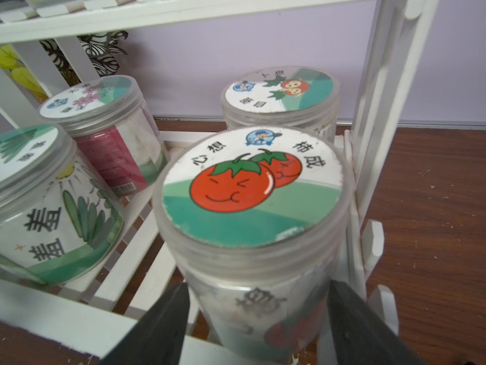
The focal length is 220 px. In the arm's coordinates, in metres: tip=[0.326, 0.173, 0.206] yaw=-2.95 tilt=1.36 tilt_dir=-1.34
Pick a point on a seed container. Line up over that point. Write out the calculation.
Seed container: at (252, 184)
Where the gripper would land: (262, 298)
Error right in the picture ≈ 0.001 m
Error up in the picture ≈ 0.026 m
Picture right, in the arm's axes = (cos(yaw), sin(yaw)) = (cos(-2.95), sin(-2.95)) = (-0.982, -0.190)
Picture up, in the arm's axes = (-sin(yaw), cos(yaw)) = (0.190, -0.982)
Move = error right * picture right + error up * picture up = 0.001 * (-0.982, -0.190) + 0.026 * (0.190, -0.982) = (0.004, -0.026) m
New position = tip + move = (0.326, 0.173) + (0.004, -0.026) = (0.330, 0.147) m
Distance to move = sqrt(0.004^2 + (-0.026)^2) = 0.026 m
Lined up to begin with (within 0.02 m)? 0.026 >= 0.02, so no
